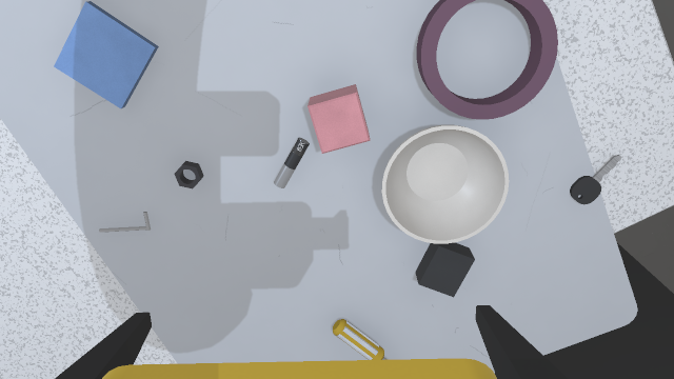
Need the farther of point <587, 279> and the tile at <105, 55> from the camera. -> point <587, 279>
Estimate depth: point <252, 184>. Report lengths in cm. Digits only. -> 43.8
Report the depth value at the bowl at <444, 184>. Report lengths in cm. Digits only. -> 43.3
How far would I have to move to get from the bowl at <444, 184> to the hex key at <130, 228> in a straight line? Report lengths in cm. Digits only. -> 27.3
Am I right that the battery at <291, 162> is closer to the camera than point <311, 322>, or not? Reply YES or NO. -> YES
